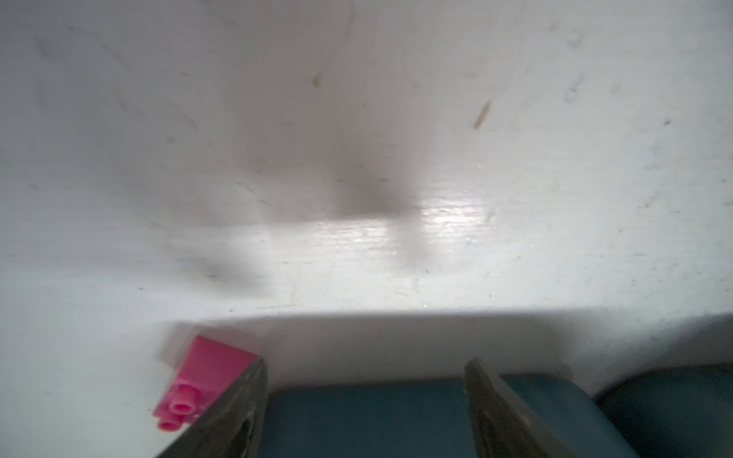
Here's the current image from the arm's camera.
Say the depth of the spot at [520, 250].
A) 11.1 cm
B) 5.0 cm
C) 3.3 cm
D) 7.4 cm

A)

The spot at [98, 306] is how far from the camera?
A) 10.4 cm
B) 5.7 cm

A)

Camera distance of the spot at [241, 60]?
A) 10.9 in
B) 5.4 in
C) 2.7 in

C)

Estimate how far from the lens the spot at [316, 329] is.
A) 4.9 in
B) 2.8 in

A)

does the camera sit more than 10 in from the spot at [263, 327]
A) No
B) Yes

A)

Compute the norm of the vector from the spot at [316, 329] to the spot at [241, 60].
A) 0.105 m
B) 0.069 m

A)

